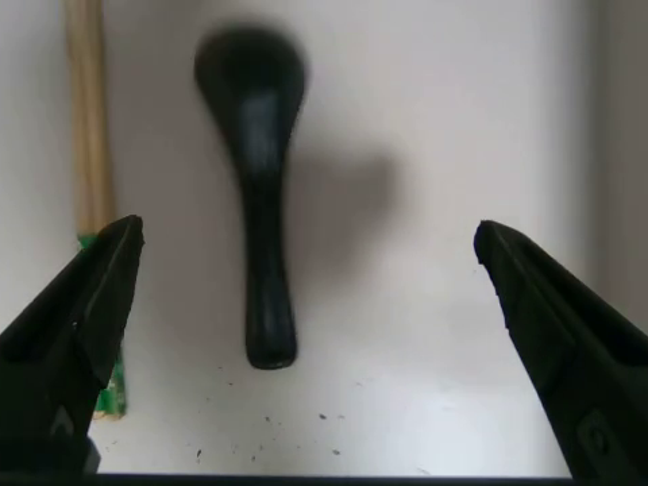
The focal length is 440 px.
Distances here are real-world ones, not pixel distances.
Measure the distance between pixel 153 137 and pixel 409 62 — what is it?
0.11 meters

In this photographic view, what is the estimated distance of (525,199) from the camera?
0.20 metres

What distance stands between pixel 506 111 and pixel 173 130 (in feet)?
0.47

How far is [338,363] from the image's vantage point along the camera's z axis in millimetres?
183

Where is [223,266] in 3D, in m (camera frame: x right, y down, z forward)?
(-0.041, 0.010, 0.176)

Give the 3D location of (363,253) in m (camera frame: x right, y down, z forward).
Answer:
(0.016, 0.004, 0.187)

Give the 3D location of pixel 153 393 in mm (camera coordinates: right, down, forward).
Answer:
(-68, 60, 169)

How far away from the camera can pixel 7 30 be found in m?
0.16

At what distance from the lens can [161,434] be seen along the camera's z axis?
0.17 metres

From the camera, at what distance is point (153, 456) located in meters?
0.17

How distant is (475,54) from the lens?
0.20m

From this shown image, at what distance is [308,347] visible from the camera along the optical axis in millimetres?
181

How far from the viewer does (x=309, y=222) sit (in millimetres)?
183

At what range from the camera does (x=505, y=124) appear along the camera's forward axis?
7.92 inches

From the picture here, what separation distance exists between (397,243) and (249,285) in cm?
6.5

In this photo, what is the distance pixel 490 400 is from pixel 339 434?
2.64 inches

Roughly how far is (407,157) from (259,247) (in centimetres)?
7.5

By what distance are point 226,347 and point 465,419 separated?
106 mm
